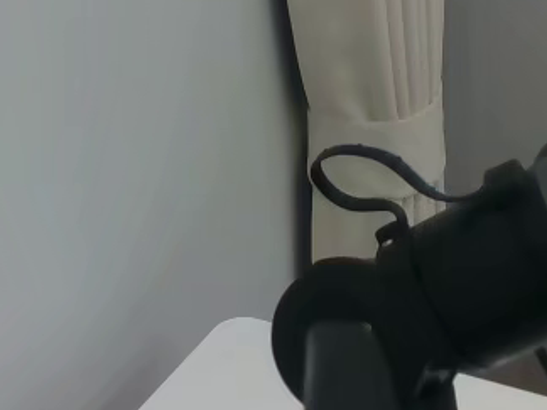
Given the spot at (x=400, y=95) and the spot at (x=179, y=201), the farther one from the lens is the spot at (x=400, y=95).
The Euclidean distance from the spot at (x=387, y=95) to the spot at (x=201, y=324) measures 0.44 metres.
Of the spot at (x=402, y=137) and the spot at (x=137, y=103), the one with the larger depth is the spot at (x=402, y=137).
